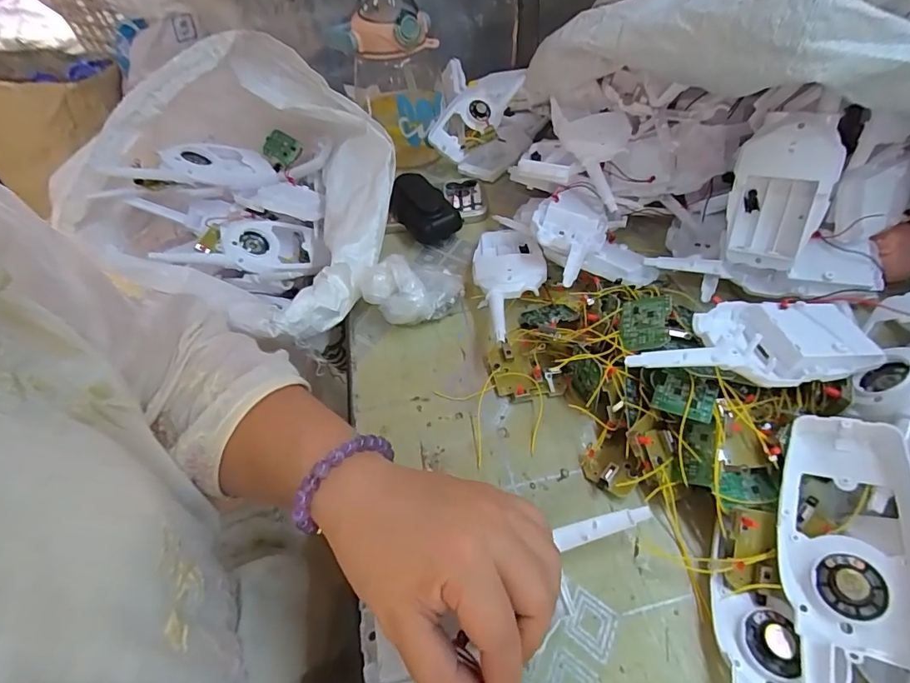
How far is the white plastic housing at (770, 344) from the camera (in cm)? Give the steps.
Endpoints: (626, 357), (885, 360)
Actual span: about 16.3 cm
Span in pixels = sqrt((885 - 626)^2 + (360 - 357)^2) = 259 px
Focal length: about 470 px
Distance = focal length * actual span / span in pixels = 470 * 16.3 / 259 = 29.6 cm
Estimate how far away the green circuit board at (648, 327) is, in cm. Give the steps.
Endpoints: (646, 297), (645, 350)
Actual span: about 3.8 cm
Span in pixels = sqrt((646 - 645)^2 + (350 - 297)^2) = 53 px
Distance = focal length * actual span / span in pixels = 470 * 3.8 / 53 = 33.7 cm
